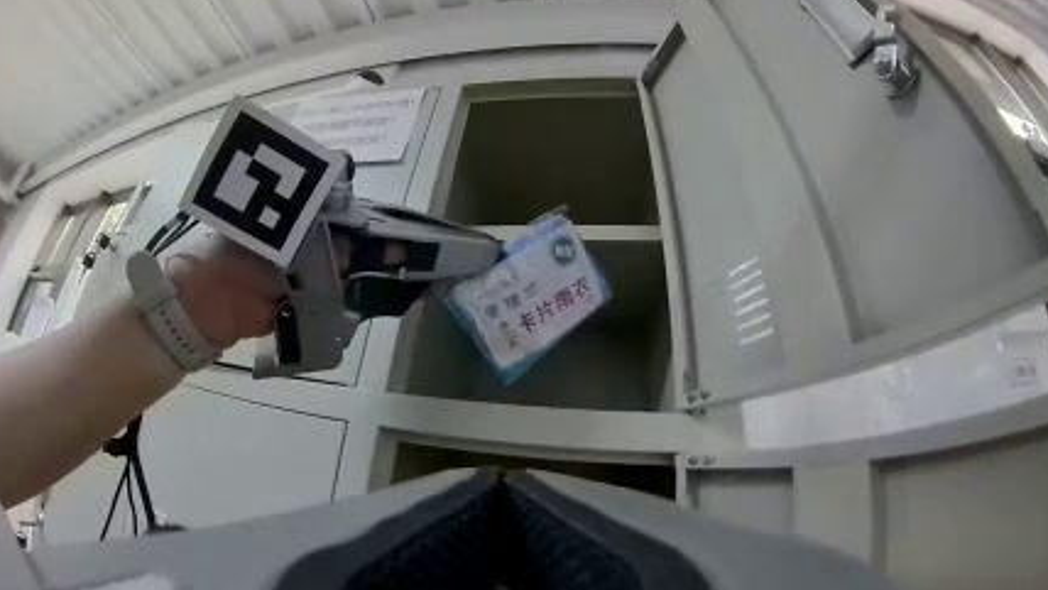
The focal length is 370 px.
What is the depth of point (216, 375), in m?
0.34
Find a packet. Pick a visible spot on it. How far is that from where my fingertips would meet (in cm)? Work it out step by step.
Where the fingertips would meet: at (472, 463), depth ≈ 10.7 cm
Packet: at (525, 302), depth ≈ 27.2 cm
Ahead = object depth − fingertip depth = 27.2 − 10.7 = 16.5 cm
Right of the fingertips ≈ 2.9 cm
Down from the fingertips ≈ -4.4 cm
Straight-line distance = √(ahead² + right² + down²) = √(16.5² + 2.9² + (-4.4)²) = 17.3 cm
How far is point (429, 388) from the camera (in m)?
0.39
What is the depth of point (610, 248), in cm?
41.9
